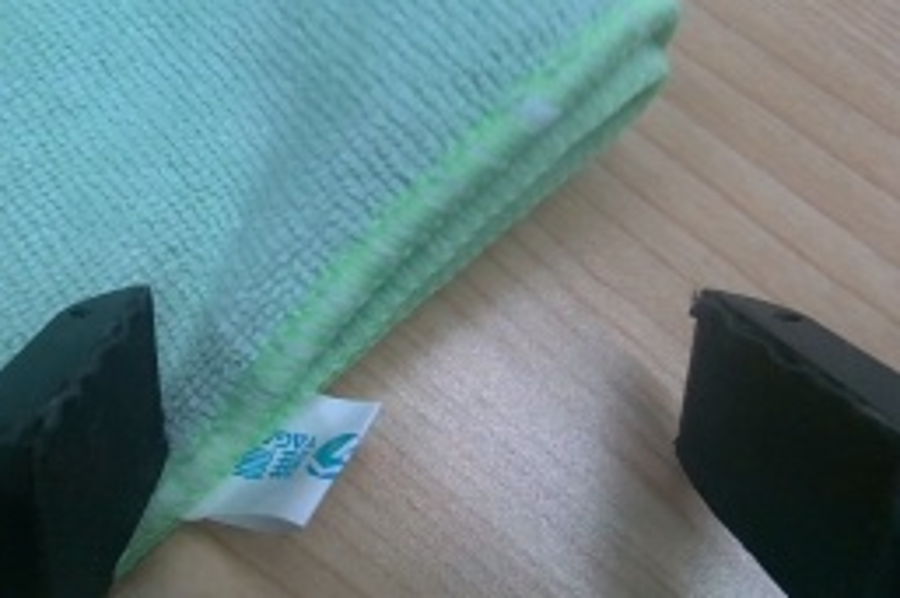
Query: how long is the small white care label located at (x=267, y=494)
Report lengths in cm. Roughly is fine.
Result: It's about 2 centimetres long.
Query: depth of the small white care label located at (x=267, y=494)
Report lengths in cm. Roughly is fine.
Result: That's 9 centimetres.
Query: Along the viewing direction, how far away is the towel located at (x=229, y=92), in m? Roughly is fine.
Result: The camera is 0.10 metres from the towel located at (x=229, y=92).
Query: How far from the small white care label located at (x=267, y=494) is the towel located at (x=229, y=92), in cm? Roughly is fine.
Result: Close to 5 centimetres.
